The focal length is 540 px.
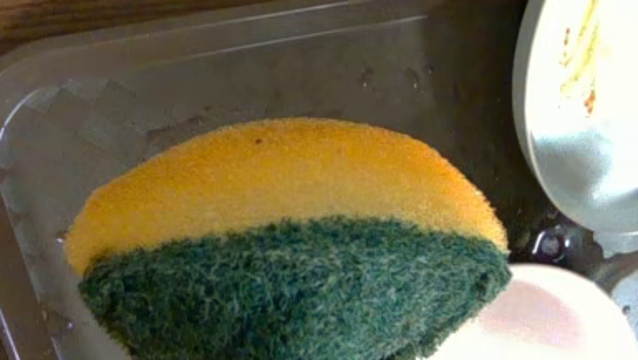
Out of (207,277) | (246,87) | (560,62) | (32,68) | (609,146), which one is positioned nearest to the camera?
(207,277)

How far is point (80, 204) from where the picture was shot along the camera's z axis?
20.8 centimetres

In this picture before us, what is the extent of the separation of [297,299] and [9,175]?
177mm

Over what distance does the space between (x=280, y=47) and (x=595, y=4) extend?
0.475 feet

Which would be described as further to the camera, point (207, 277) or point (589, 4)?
point (589, 4)

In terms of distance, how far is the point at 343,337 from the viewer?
2.59 inches

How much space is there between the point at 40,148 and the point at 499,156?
0.21 meters

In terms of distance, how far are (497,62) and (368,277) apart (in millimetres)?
215

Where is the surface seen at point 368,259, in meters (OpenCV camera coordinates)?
(0.006, 0.010, 0.065)

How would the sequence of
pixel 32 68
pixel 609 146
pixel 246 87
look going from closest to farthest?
pixel 32 68 → pixel 246 87 → pixel 609 146

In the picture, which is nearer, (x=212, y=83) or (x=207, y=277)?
(x=207, y=277)

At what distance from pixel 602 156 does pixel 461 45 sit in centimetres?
10.6

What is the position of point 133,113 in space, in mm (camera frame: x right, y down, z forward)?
(-72, -26, 207)

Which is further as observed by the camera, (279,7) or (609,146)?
(609,146)

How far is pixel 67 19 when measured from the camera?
0.631 feet

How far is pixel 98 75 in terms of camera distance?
199 millimetres

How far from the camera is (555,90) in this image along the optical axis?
0.26m

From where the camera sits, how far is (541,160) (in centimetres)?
25.7

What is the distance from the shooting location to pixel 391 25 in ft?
0.77

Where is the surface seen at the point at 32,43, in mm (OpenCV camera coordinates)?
(-103, -49, 190)

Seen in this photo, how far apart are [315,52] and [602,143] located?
16.4 cm

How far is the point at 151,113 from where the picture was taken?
209mm

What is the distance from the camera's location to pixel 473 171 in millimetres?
265
